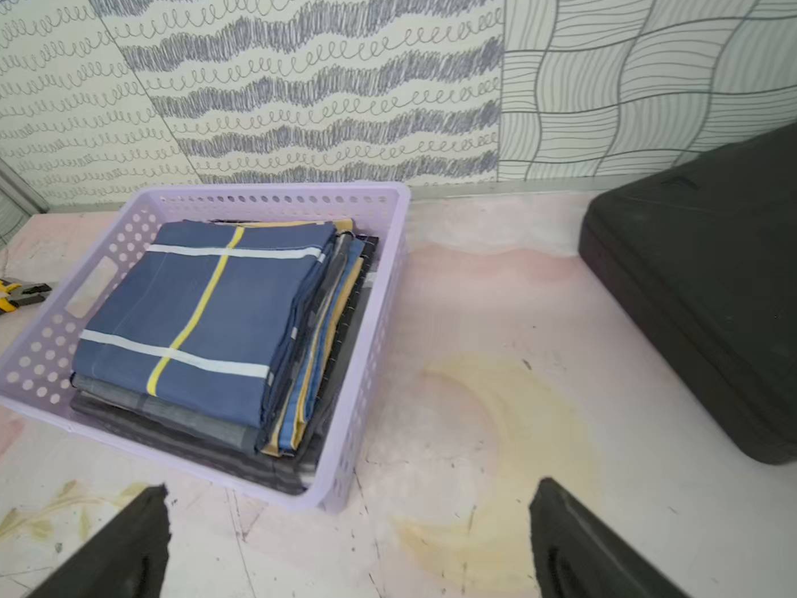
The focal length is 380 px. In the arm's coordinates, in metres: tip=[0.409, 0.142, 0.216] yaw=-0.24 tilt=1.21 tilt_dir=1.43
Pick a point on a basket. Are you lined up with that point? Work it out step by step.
Basket: pixel (364, 364)
Where the gripper would land if lowered straight down: (425, 596)
Gap right in the image ≈ -0.018 m
Gap up in the image ≈ 0.106 m
Image right, in the arm's axes = (cos(yaw), sin(yaw)) = (cos(-0.24), sin(-0.24)) = (0.971, -0.238)
Image up, in the arm's axes = (-sin(yaw), cos(yaw)) = (0.238, 0.971)
Move = gap right · image right + gap up · image up = -0.018 · (0.971, -0.238) + 0.106 · (0.238, 0.971) = (0.008, 0.107) m
New position = tip + move = (0.409, 0.142) + (0.008, 0.107) = (0.417, 0.249) m
Distance to move = √(0.008² + 0.107²) = 0.107 m
Lined up (within 0.02 m)? 0.107 ≥ 0.02, so no
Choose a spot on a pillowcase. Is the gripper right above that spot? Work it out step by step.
Pillowcase: pixel (207, 315)
Where the gripper would land if lowered straight down: (425, 596)
Gap right in the image ≈ -0.164 m
Gap up in the image ≈ 0.184 m
Image right, in the arm's axes = (cos(yaw), sin(yaw)) = (cos(-0.24), sin(-0.24)) = (0.971, -0.238)
Image up, in the arm's axes = (-sin(yaw), cos(yaw)) = (0.238, 0.971)
Move = gap right · image right + gap up · image up = -0.164 · (0.971, -0.238) + 0.184 · (0.238, 0.971) = (-0.115, 0.218) m
New position = tip + move = (0.409, 0.142) + (-0.115, 0.218) = (0.294, 0.360) m
Distance to move = √((-0.115)² + 0.218²) = 0.246 m
Lined up (within 0.02 m)? 0.246 ≥ 0.02, so no
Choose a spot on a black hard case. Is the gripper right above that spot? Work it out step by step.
Black hard case: pixel (750, 275)
Where the gripper would land if lowered straight down: (425, 596)
Gap right in the image ≈ 0.236 m
Gap up in the image ≈ 0.148 m
Image right, in the arm's axes = (cos(yaw), sin(yaw)) = (cos(-0.24), sin(-0.24)) = (0.971, -0.238)
Image up, in the arm's axes = (-sin(yaw), cos(yaw)) = (0.238, 0.971)
Move = gap right · image right + gap up · image up = 0.236 · (0.971, -0.238) + 0.148 · (0.238, 0.971) = (0.264, 0.088) m
New position = tip + move = (0.409, 0.142) + (0.264, 0.088) = (0.673, 0.230) m
Distance to move = √(0.264² + 0.088²) = 0.278 m
Lined up (within 0.02 m)? 0.278 ≥ 0.02, so no
